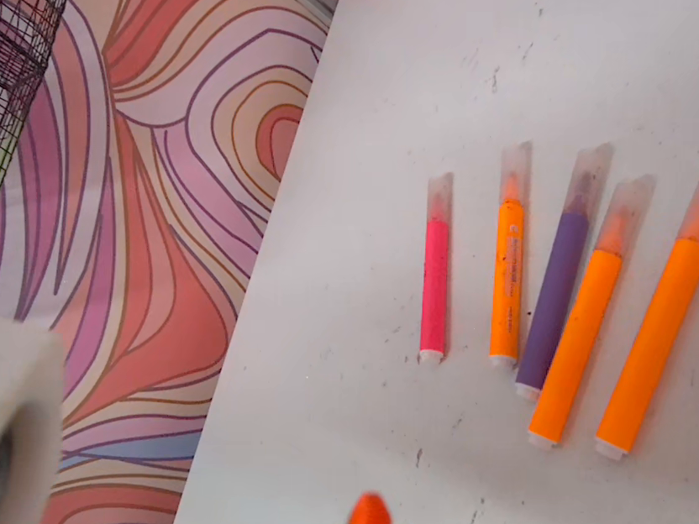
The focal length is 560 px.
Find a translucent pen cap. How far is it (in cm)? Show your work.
Position in the image: (629, 202)
Opposite edges: (611, 253), (638, 178)
Size in pixels = √((638 - 611)² + (253 - 178)²) = 80 px
Actual size ≈ 4.0 cm
Depth = focal length × actual size / size in pixels = 560 × 4.0 / 80 = 28.0 cm
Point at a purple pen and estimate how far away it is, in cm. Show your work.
Position in the image: (550, 311)
Opposite edges: (526, 398), (597, 146)
Size in pixels = √((597 - 526)² + (398 - 146)²) = 262 px
Actual size ≈ 14.0 cm
Depth = focal length × actual size / size in pixels = 560 × 14.0 / 262 = 29.9 cm
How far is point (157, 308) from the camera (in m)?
0.647
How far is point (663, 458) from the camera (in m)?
0.246
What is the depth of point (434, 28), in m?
0.505
